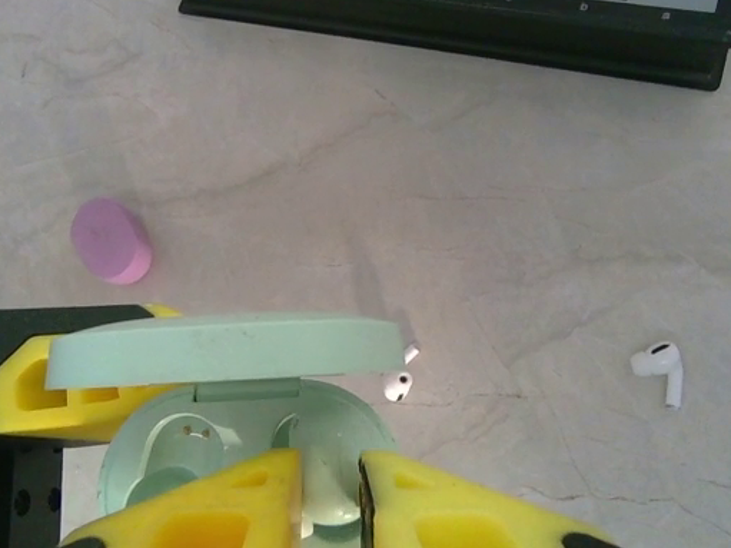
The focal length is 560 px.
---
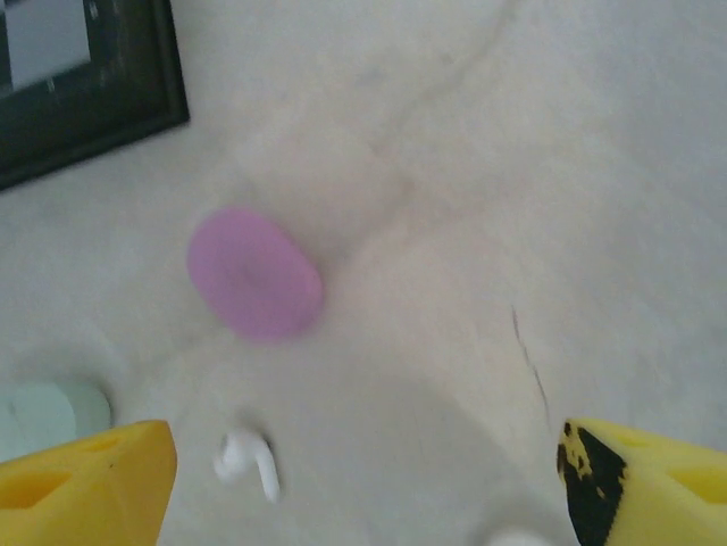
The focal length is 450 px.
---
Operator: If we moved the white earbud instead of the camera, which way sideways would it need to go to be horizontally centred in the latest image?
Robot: Right.
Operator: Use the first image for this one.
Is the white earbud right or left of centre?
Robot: Right.
